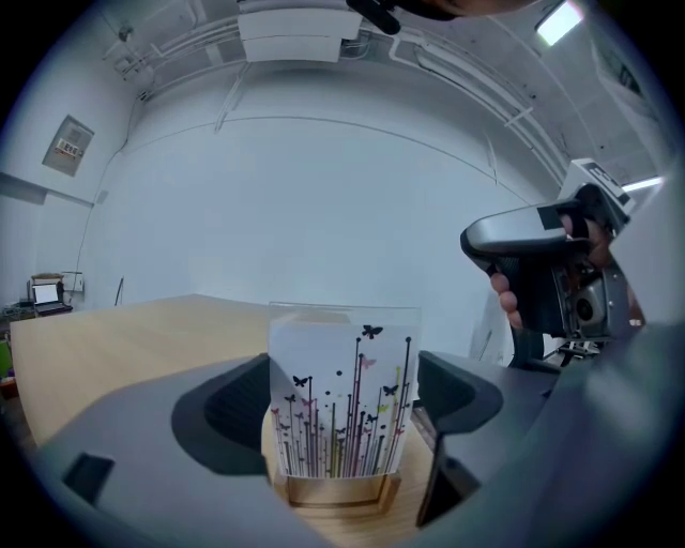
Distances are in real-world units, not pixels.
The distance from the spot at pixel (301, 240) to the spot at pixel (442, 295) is 1.01 meters.
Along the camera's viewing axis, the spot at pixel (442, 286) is 1.02 meters out.
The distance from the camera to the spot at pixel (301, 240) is 0.90 meters.
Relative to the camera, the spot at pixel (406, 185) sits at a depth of 0.97 meters.
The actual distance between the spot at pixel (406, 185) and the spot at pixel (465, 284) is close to 0.84 meters.
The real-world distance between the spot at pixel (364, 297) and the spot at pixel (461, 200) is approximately 1.08 meters.
